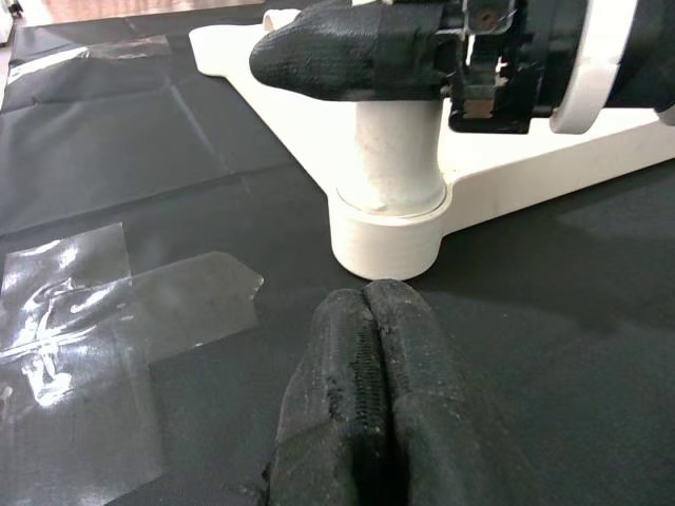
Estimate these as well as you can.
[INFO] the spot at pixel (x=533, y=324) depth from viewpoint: 17.8 centimeters
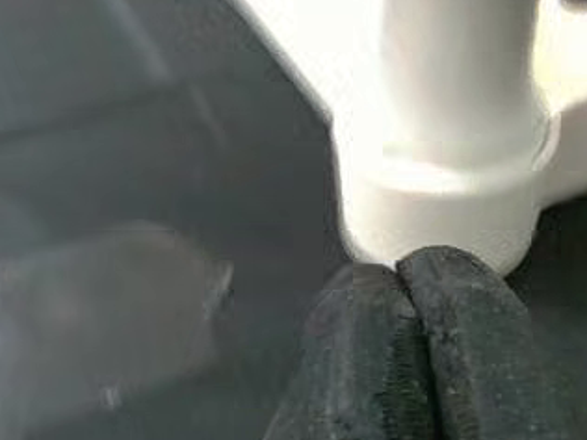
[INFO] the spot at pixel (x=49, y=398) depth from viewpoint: 17.7 centimeters
